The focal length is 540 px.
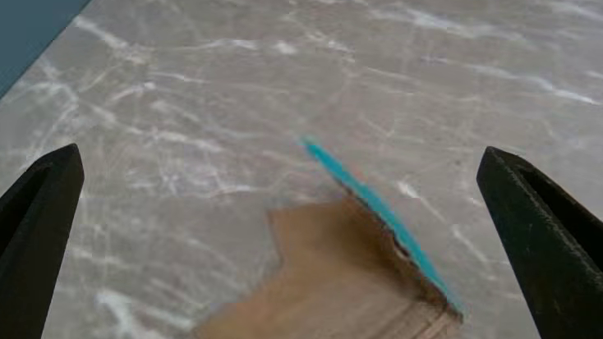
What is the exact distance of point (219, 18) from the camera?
0.873 ft

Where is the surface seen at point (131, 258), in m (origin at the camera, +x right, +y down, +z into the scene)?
(-0.061, 0.032, 0.185)

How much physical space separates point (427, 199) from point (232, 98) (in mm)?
92

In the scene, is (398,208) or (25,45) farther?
(25,45)

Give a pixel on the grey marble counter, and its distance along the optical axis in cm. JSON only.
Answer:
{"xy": [450, 6], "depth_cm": 26.4}

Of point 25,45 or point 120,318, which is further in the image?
point 25,45

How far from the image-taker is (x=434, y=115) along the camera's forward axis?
22.5 cm

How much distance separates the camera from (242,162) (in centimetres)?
21.1

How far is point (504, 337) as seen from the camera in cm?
17.0

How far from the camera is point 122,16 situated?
269 millimetres

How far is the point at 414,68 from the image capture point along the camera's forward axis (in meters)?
0.242

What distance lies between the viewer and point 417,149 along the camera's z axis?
0.215 metres

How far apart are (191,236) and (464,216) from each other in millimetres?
98

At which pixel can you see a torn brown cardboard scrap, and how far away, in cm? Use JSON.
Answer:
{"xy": [318, 317], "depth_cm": 17.3}

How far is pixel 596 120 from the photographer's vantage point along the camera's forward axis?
0.705 feet

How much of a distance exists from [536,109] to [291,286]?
4.77 inches

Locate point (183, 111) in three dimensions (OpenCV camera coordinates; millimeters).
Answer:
(-51, -25, 228)

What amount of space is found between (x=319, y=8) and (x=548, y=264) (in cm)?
19.9
